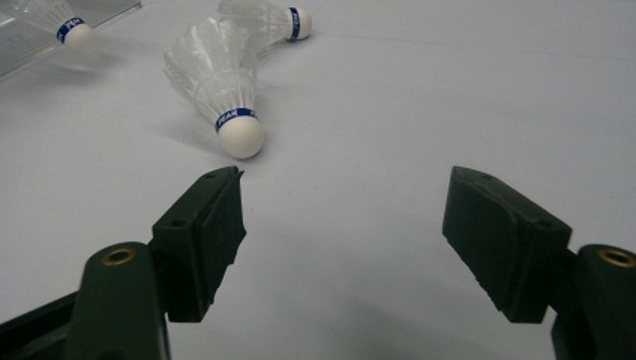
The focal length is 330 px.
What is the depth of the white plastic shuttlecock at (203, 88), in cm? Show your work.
Real size ≈ 4.9 cm
Edge pixels: (176, 89), (254, 88)
Apparent size = √((254 − 176)² + (89 − 88)²) = 78 px
Depth = focal length × real size ÷ apparent size = 330 × 4.9 ÷ 78 = 20.7 cm
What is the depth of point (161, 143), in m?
0.22
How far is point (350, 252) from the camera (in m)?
0.15
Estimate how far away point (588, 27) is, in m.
0.26
